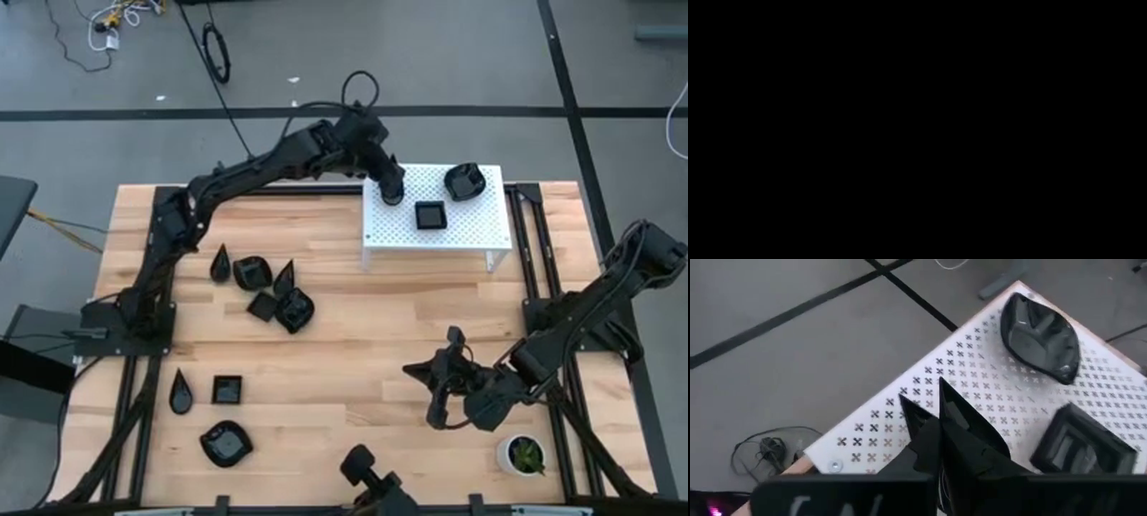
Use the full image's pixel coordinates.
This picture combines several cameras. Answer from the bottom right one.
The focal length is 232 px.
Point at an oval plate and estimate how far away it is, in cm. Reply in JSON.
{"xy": [1041, 333], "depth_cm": 22.2}
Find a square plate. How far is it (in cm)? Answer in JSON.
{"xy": [1082, 440], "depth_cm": 17.7}
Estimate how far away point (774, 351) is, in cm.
122.0
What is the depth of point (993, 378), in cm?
21.4
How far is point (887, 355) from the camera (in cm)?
136.7
